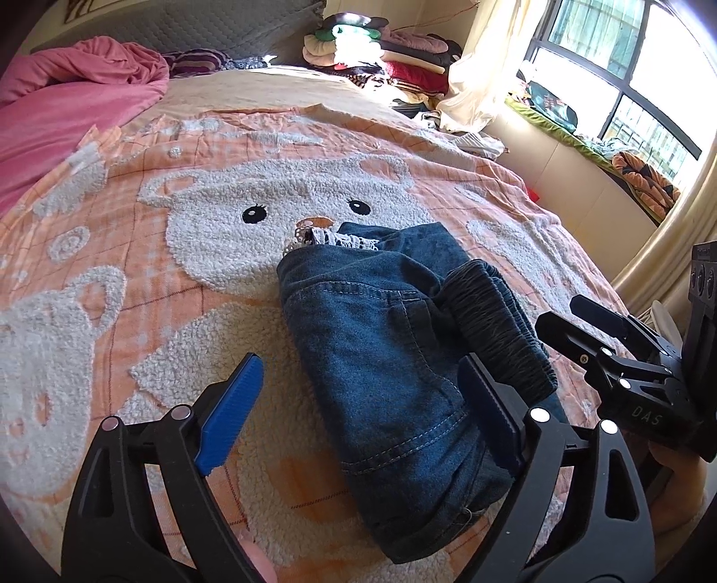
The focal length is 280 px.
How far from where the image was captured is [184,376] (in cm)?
14.2

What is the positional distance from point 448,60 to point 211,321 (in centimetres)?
212.7

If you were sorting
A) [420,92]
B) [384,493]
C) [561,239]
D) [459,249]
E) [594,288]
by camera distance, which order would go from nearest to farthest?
[384,493], [459,249], [594,288], [561,239], [420,92]

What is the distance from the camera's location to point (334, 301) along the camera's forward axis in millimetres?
148

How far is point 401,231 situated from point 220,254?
0.160m

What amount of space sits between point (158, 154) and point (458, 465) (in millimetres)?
441

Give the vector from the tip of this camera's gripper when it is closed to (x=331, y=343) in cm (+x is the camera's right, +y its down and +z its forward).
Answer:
(-1.2, -0.7, 0.2)

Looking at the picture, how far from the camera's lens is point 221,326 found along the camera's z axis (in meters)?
0.171

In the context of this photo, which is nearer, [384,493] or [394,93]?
[384,493]

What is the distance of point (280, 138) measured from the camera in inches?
15.02

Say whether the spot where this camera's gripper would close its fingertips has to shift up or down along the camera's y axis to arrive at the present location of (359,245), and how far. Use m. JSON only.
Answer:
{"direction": "up", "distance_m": 0.064}

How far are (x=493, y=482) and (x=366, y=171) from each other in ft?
1.259

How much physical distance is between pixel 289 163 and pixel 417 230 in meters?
0.204

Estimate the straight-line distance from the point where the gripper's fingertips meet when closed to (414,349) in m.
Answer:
0.042

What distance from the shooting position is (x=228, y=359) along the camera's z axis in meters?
0.158

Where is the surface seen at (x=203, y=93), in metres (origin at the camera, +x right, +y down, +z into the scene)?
(-0.504, -0.635, 0.633)

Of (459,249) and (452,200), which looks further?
(452,200)

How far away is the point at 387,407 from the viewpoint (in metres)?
0.124

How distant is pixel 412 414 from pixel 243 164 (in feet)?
1.137

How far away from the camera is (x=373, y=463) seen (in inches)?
4.00

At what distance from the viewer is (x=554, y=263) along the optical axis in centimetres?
34.4

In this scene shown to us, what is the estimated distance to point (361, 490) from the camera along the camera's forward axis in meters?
0.099

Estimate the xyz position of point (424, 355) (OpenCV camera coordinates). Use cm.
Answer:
(3.9, 4.0, 15.5)

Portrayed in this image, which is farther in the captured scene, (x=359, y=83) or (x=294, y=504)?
(x=359, y=83)

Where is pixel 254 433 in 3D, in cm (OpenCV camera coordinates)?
(-5.9, 8.4, 13.4)

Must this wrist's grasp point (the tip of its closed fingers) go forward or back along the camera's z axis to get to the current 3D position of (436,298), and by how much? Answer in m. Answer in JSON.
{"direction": "forward", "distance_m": 0.047}

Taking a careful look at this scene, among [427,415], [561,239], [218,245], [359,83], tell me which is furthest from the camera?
[359,83]
